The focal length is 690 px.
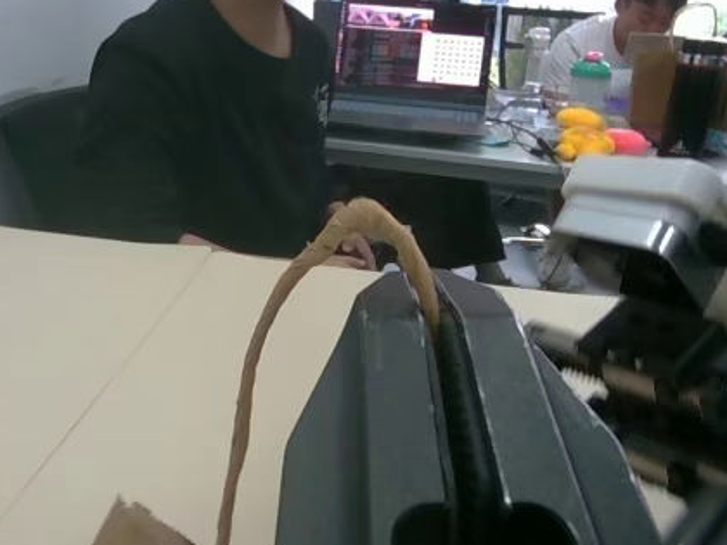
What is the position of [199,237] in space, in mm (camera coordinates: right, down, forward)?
(-212, -45, 881)

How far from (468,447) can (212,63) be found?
0.88m

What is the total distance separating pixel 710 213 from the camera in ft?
0.63

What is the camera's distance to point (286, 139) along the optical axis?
94.9 centimetres

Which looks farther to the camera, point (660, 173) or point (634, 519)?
point (660, 173)

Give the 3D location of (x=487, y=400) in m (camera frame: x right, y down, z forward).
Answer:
(0.012, 0.012, 0.067)

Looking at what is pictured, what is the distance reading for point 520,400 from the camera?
0.223 feet

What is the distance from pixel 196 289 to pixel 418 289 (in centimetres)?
59.6

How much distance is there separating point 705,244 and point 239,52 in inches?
31.07

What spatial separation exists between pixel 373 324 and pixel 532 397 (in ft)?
0.06

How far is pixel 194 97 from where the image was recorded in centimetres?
86.5

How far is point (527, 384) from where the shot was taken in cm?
7.0

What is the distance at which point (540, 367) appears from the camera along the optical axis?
73 millimetres

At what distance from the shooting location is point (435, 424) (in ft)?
0.21

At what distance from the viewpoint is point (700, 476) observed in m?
0.22

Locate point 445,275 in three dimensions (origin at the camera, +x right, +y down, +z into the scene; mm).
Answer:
(11, 0, 90)

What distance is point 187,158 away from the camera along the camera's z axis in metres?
0.89

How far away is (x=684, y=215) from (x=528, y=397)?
0.14m
